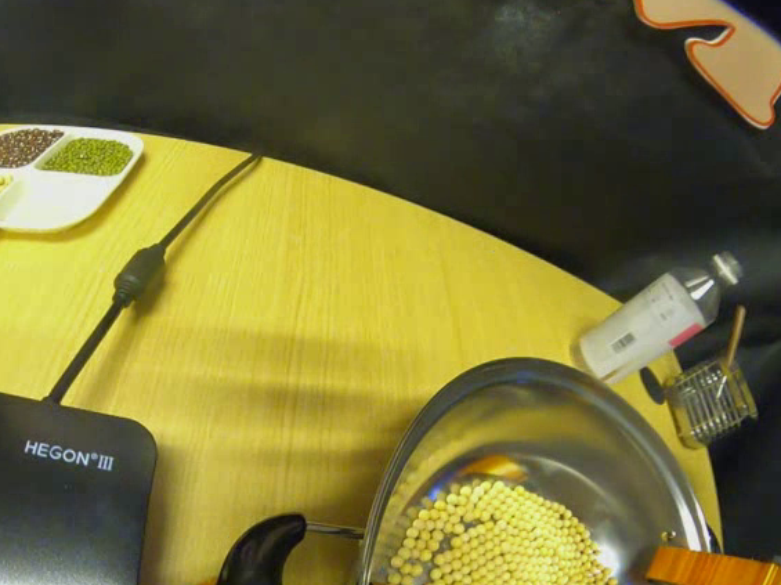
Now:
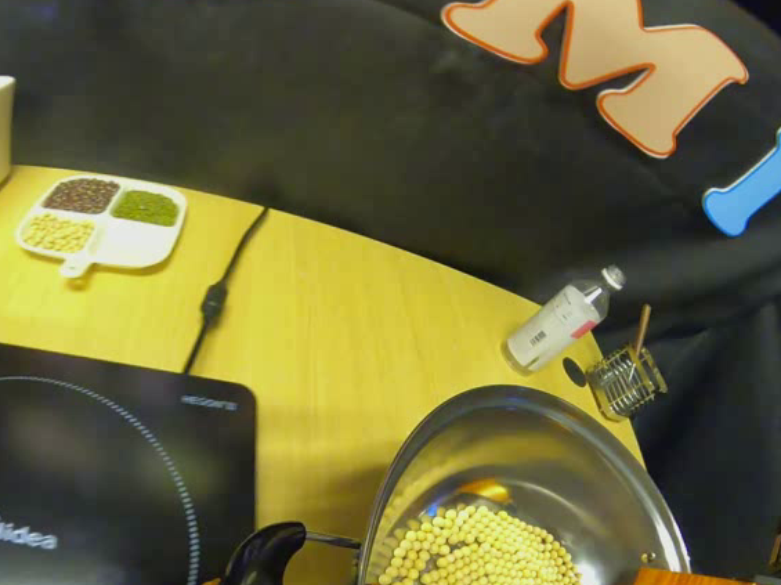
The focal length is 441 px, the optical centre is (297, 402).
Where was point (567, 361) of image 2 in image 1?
[645, 371]
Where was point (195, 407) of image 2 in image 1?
[37, 459]
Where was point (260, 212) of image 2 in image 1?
[246, 158]
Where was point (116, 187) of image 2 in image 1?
[59, 136]
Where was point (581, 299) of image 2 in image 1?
[685, 294]
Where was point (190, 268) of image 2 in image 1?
[129, 229]
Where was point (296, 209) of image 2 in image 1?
[295, 158]
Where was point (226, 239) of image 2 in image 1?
[188, 190]
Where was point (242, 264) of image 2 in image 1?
[205, 222]
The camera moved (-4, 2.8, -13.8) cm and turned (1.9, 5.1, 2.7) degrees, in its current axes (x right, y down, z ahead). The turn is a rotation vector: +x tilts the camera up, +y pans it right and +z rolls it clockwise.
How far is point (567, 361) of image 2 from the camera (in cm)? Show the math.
Match in image 1: (645, 371)
Lens distortion: too large to triangulate
Estimated depth ≈ 58.1 cm
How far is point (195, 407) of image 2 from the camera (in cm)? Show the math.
Match in image 1: (37, 459)
Lens distortion: too large to triangulate
Estimated depth ≈ 26.1 cm
